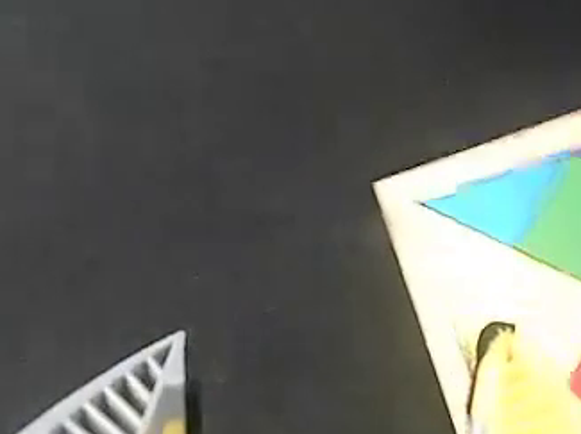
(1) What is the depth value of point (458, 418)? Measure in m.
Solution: 0.284m.
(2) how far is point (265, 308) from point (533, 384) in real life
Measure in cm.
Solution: 18.1cm.
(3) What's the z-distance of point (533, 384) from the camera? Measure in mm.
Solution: 117mm.
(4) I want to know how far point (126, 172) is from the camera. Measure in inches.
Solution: 11.7in.
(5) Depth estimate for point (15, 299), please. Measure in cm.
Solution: 30.3cm.
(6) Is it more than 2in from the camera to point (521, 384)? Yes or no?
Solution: Yes.
